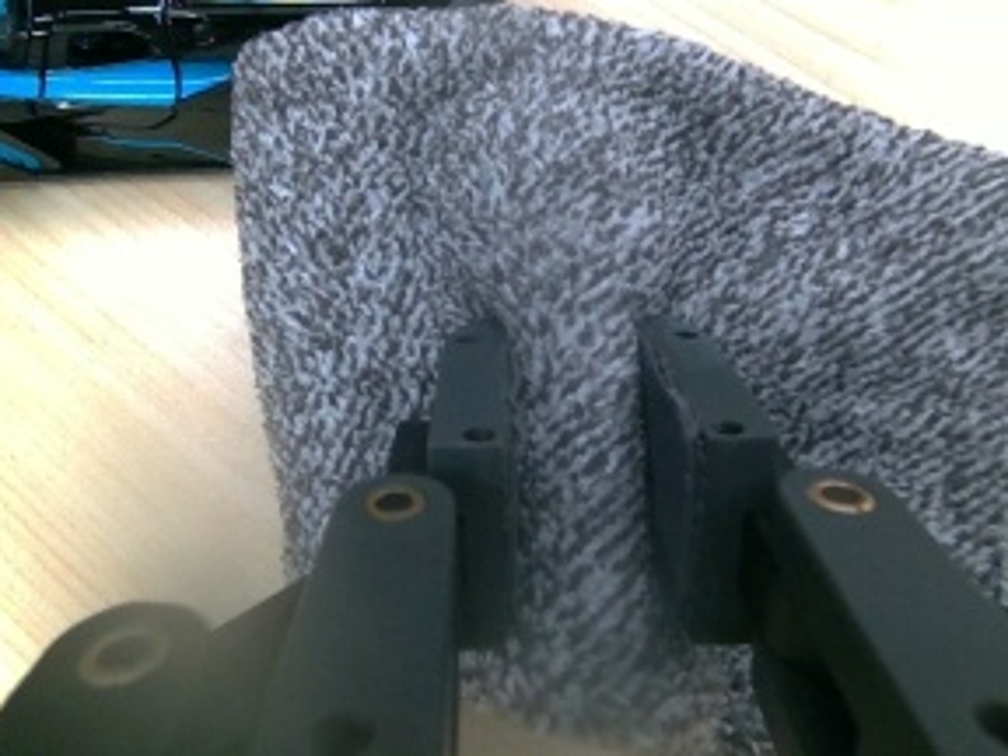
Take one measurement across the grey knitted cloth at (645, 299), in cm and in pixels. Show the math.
Actual size ~ 7.9 cm
Edges: (526, 711), (715, 58)
Size in the image = sqrt((715 - 526)**2 + (711 - 58)**2) = 680 px
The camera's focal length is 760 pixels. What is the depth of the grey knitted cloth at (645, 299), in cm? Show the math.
Depth = focal length * actual size / size in the image = 760 * 7.9 / 680 = 8.8 cm
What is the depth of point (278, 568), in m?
0.13
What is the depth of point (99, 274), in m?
0.15
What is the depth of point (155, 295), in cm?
15.1
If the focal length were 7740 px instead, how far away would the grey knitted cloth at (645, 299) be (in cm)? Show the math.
Depth = focal length * actual size / size in the image = 7740 * 7.9 / 680 = 89.9 cm
